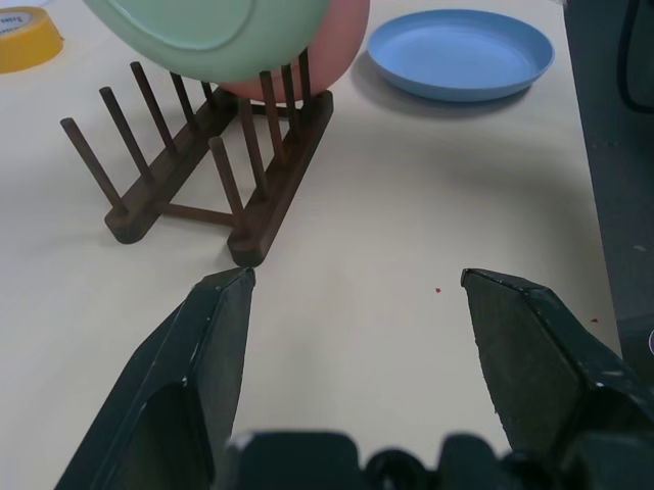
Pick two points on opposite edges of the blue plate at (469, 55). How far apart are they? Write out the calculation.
Actual size: about 18.4 cm
Edges: (371, 55), (553, 55)
Apparent size = 553 - 371 = 182 px
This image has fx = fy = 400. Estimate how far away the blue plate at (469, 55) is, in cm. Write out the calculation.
Depth = focal length * actual size / apparent size = 400 * 18.4 / 182 = 40.4 cm
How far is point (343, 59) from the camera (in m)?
0.33
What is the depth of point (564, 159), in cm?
32.8
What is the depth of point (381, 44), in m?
0.45
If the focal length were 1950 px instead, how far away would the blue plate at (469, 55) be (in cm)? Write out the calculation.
Depth = focal length * actual size / apparent size = 1950 * 18.4 / 182 = 197.1 cm
